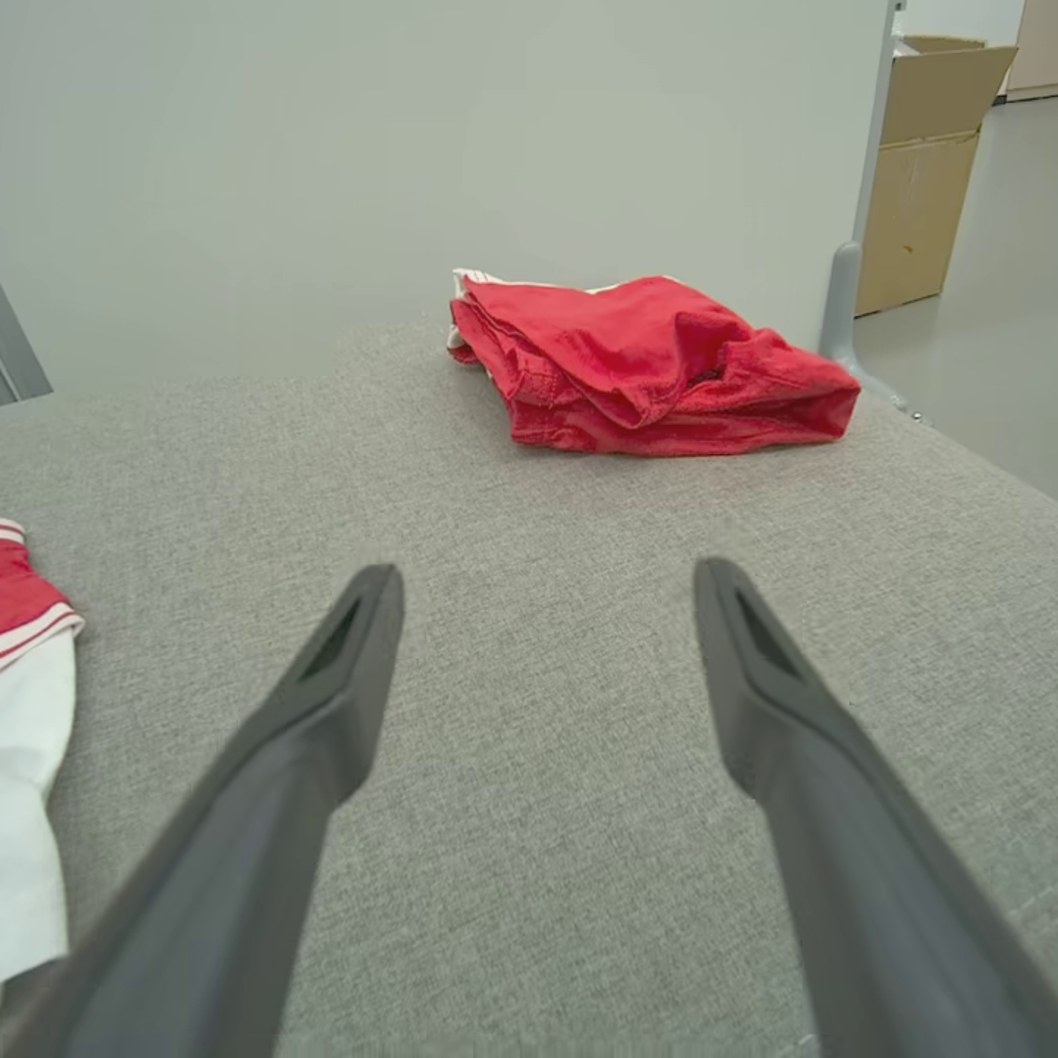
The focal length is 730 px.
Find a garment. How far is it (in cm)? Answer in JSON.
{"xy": [634, 369], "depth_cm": 30.4}
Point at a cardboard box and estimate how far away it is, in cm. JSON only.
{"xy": [948, 78], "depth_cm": 116.0}
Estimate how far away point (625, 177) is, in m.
0.80
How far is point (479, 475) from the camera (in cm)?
31.3
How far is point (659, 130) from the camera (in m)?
0.78
